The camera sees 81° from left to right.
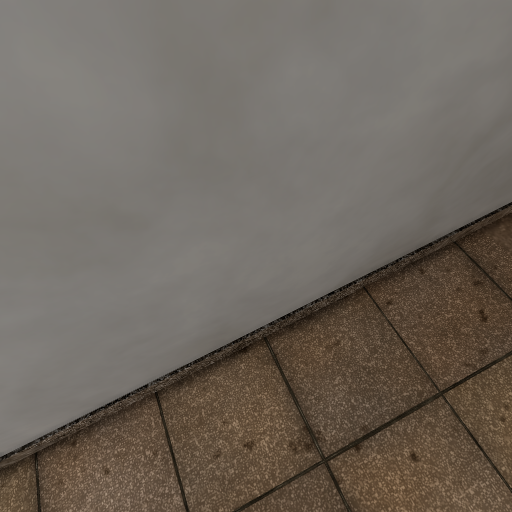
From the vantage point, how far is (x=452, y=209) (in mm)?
857

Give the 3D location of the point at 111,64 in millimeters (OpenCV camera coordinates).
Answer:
(-112, -148, 230)

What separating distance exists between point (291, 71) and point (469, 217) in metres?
0.979

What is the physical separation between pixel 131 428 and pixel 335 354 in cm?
68.9

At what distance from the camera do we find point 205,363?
96.5 centimetres

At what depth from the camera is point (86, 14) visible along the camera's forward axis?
201 mm

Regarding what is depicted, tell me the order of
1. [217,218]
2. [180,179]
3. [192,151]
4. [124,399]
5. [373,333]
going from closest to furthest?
1. [192,151]
2. [180,179]
3. [217,218]
4. [124,399]
5. [373,333]

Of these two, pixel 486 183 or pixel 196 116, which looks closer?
pixel 196 116

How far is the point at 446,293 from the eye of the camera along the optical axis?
3.384 feet

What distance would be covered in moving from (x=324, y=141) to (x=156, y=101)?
227 mm

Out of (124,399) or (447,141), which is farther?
(124,399)

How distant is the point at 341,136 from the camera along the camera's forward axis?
0.408 m

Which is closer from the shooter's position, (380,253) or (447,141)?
(447,141)

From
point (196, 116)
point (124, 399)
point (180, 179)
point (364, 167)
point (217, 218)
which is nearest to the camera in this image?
point (196, 116)

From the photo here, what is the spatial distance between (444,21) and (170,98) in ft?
1.045

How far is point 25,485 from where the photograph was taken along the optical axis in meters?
0.889

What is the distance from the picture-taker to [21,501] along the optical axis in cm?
87.1

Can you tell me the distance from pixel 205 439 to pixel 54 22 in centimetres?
99.7

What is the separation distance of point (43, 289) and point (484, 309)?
1.213 m

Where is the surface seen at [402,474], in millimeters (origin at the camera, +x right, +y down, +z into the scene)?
(399, 595, 808)

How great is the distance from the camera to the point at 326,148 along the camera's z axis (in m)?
0.414

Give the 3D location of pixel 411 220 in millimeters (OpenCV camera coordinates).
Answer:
(410, -94, 783)

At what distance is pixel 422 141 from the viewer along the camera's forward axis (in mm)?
506
